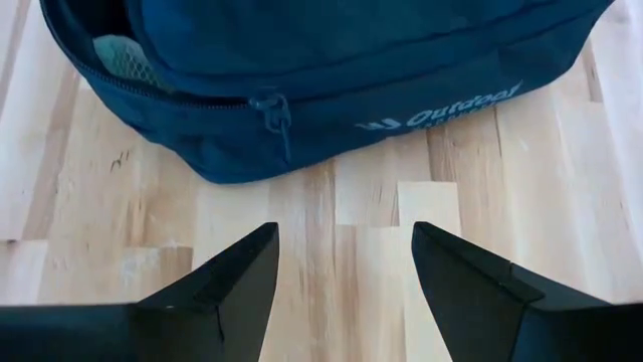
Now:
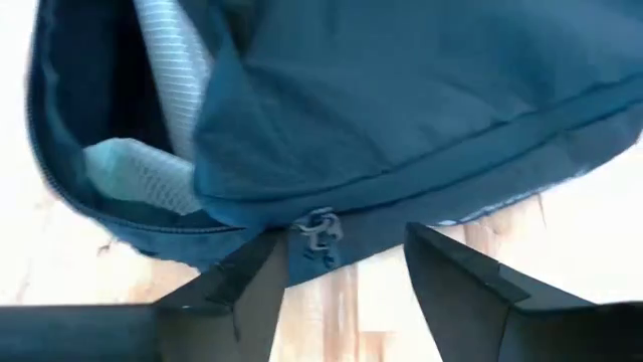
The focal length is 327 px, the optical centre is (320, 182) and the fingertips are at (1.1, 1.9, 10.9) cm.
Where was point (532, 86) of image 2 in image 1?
[470, 6]
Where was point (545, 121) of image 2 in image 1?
[480, 36]
